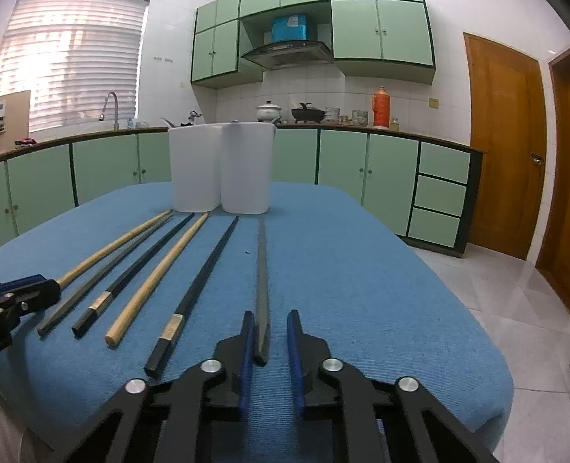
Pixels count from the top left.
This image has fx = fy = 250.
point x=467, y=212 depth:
137.9 cm.
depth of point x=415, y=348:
11.0 cm.
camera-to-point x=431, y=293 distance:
16.2 cm.
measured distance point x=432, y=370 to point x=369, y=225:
23.1 cm.
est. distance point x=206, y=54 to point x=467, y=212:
273.8 cm.
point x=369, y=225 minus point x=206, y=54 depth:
-172.3 cm.
